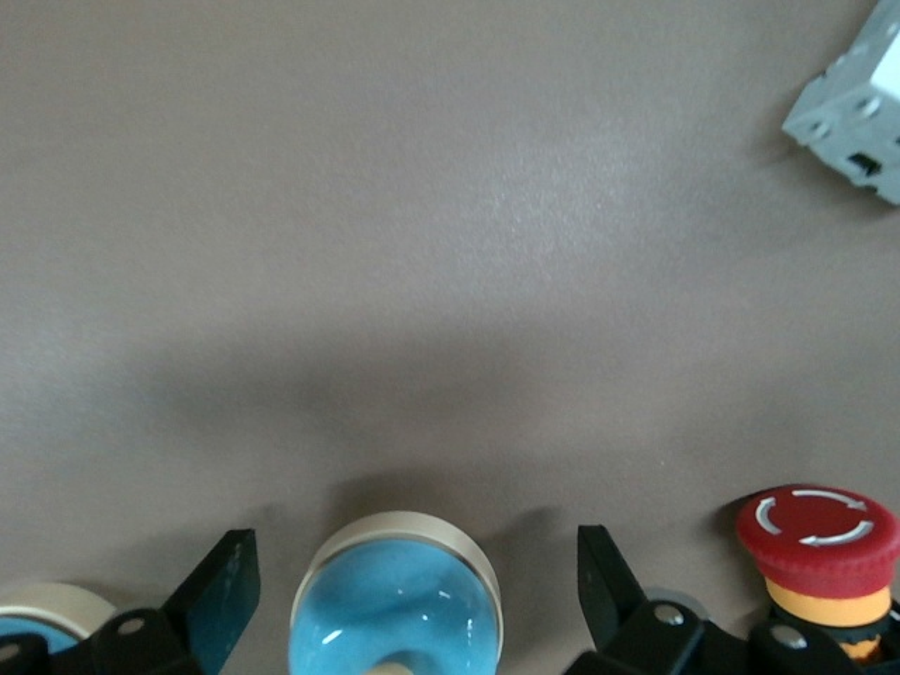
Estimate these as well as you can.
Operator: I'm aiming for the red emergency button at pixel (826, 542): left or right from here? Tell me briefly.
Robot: Going by the photo, right.
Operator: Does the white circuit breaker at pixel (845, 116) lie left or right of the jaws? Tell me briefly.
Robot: From what I can see, right.
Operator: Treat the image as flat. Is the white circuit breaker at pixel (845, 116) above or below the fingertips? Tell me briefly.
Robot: The white circuit breaker at pixel (845, 116) appears above the fingertips in the image.
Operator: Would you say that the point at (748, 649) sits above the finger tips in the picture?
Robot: No.
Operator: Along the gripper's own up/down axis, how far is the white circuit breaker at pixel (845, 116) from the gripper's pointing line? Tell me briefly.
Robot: Estimate: 11.9 centimetres up.
